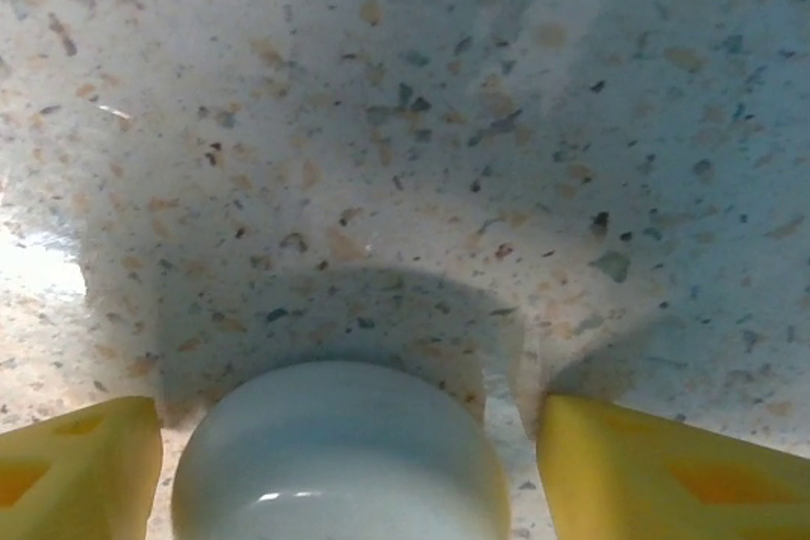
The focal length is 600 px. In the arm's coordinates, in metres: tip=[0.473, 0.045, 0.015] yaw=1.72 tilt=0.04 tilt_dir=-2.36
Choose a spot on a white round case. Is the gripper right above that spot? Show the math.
White round case: pixel (339, 472)
Where the gripper would land: (347, 424)
Offset right in the image ~ -0.001 m
Offset up in the image ~ 0.009 m (as if seen from straight overhead; perspective puts the point's pixel below the landing spot)
Image right, in the arm's axes = (cos(yaw), sin(yaw)) = (cos(1.72), sin(1.72)) = (-0.149, 0.989)
Image up, in the arm's axes = (-sin(yaw), cos(yaw)) = (-0.989, -0.149)
Move = offset right * image right + offset up * image up = -0.001 * (-0.149, 0.989) + 0.009 * (-0.989, -0.149) = (-0.009, -0.002) m
Goal = tip + move = (0.473, 0.045) + (-0.009, -0.002) = (0.464, 0.043) m
Distance to move = sqrt((-0.009)**2 + (-0.002)**2) = 0.009 m
Lined up (within 0.02 m)? 0.009 < 0.02, so yes
